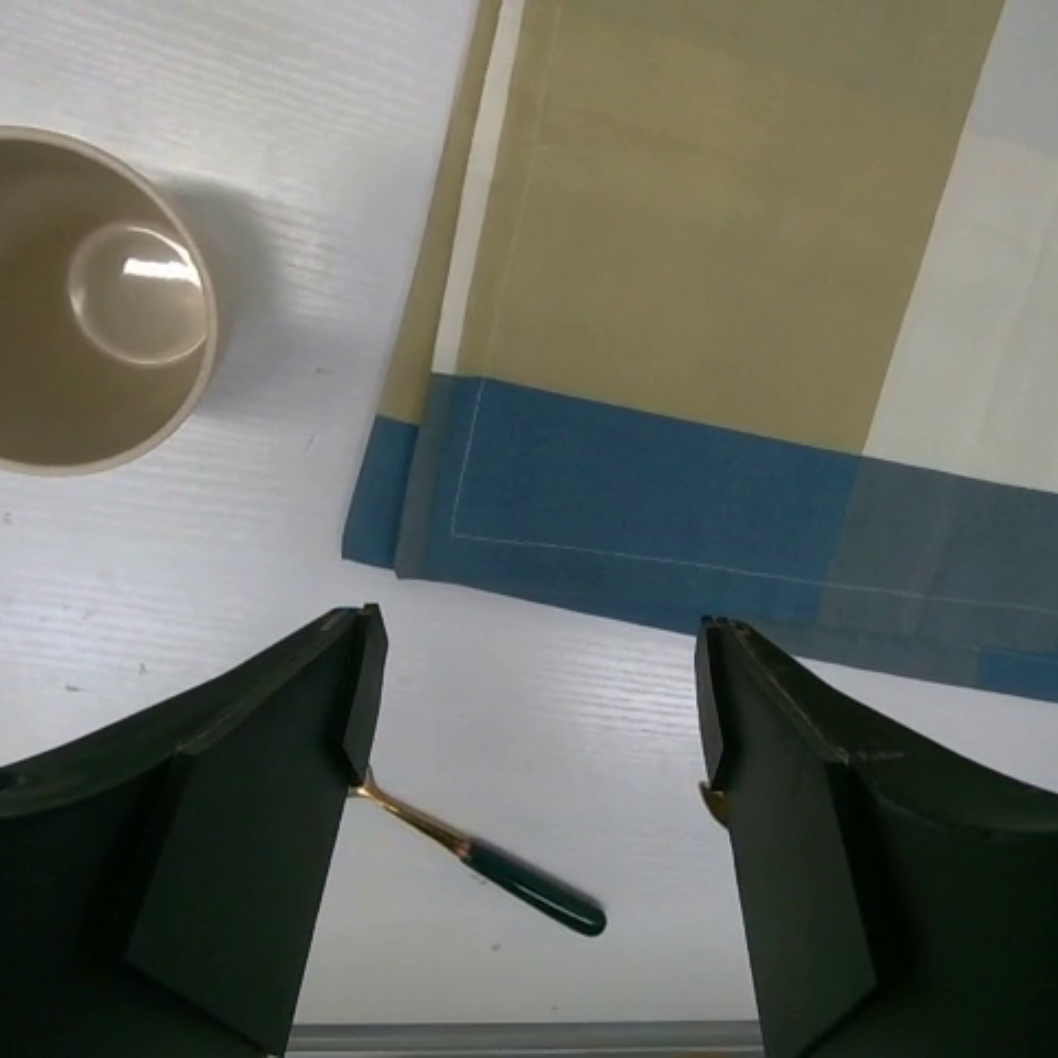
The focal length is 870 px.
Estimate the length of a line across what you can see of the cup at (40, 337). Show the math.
Actual size ≈ 7.6 cm
Endpoints: (40, 131), (40, 472)
Size in pixels = 472 − 131 = 341 px
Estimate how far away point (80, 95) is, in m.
0.272
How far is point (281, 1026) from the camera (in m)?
0.111
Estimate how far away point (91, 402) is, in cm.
26.6
